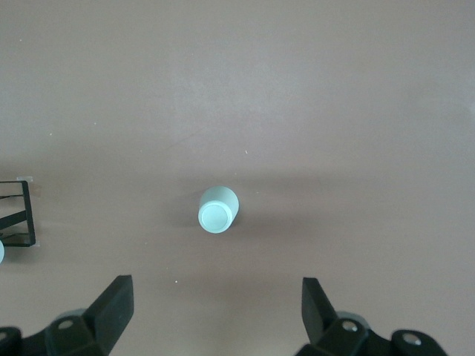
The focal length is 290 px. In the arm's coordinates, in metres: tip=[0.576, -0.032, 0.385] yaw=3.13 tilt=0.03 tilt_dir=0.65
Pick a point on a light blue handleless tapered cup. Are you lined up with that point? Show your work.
Light blue handleless tapered cup: at (218, 203)
Going straight down, the gripper lands at: (236, 183)
Error right in the picture ≈ -0.027 m
Error up in the picture ≈ -0.020 m
Picture right, in the arm's axes = (cos(yaw), sin(yaw)) = (cos(3.13), sin(3.13)) = (-1.000, 0.012)
Picture up, in the arm's axes = (-sin(yaw), cos(yaw)) = (-0.012, -1.000)
Move = error right * picture right + error up * picture up = -0.027 * (-1.000, 0.012) + (-0.020) * (-0.012, -1.000) = (0.027, 0.020) m
Goal = tip + move = (0.576, -0.032) + (0.027, 0.020) = (0.603, -0.012) m
Distance to move = sqrt(0.027^2 + 0.020^2) = 0.034 m
Lined up (within 0.02 m)? 0.034 >= 0.02, so no
